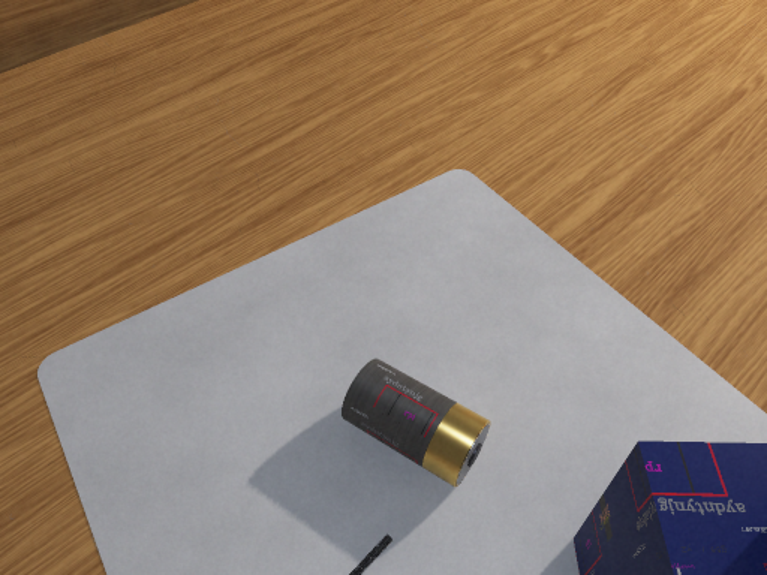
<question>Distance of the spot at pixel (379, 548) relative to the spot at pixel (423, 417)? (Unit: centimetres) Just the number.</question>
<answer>6</answer>
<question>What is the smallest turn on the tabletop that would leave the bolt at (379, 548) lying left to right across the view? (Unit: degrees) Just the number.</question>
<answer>46</answer>
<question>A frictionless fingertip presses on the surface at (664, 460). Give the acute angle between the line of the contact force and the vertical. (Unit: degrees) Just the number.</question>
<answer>0</answer>
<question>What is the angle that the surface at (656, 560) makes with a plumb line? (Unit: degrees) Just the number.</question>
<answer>0</answer>
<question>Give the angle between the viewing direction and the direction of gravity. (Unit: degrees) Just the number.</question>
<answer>41</answer>
